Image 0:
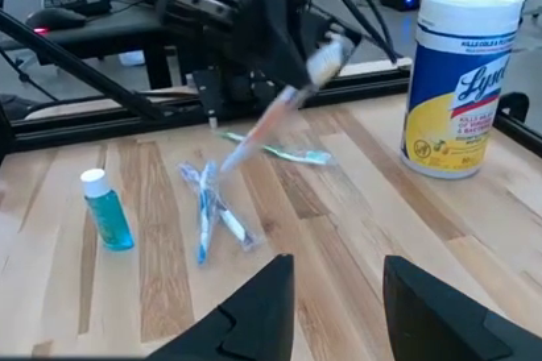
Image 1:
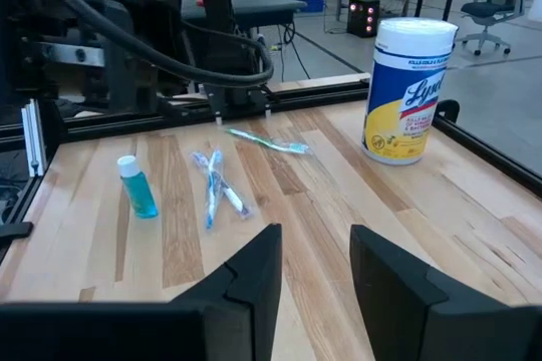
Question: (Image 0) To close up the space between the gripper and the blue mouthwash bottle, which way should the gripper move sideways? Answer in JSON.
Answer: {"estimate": "left"}

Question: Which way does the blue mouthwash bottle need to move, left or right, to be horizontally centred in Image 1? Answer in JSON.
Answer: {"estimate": "right"}

